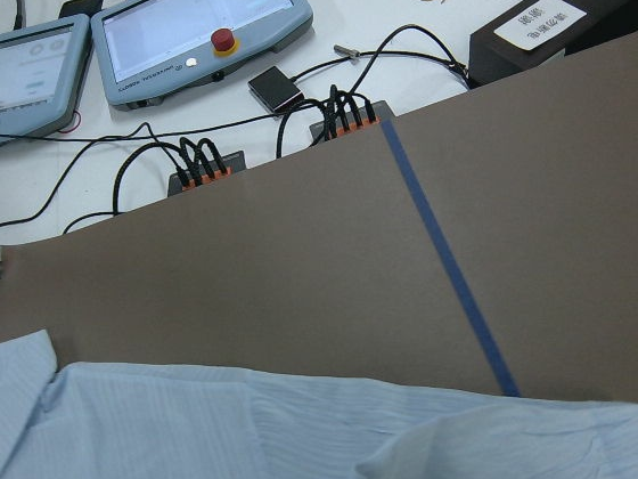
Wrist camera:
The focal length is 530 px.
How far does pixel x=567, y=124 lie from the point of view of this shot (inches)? 17.3
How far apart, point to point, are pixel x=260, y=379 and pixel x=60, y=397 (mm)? 162
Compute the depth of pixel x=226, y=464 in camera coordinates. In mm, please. 353
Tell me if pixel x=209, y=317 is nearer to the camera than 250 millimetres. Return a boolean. false
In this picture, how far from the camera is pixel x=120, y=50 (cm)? 74.2
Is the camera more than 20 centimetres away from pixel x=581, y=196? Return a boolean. true
